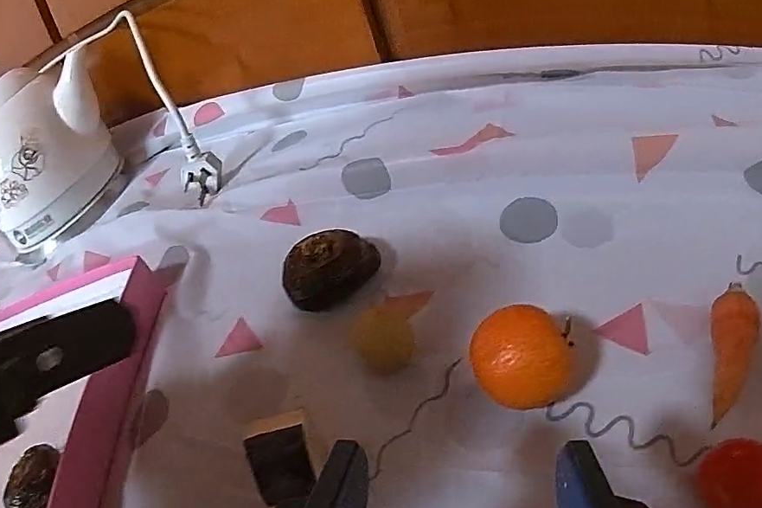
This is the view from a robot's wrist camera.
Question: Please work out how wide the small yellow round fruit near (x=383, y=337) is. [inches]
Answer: 1.0 in

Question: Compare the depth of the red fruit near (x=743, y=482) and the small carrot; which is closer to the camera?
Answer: The red fruit

